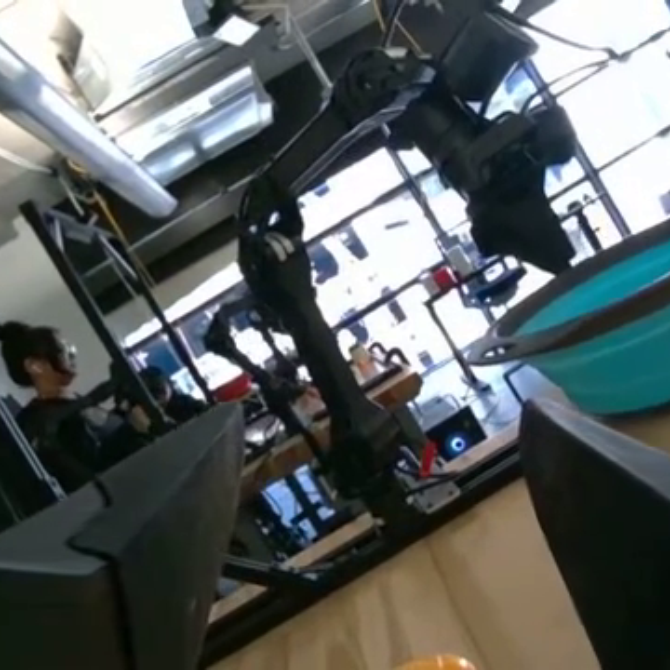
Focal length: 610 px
The distance separating the bowl located at (661, 317) from the fingertips is 26.2 cm.
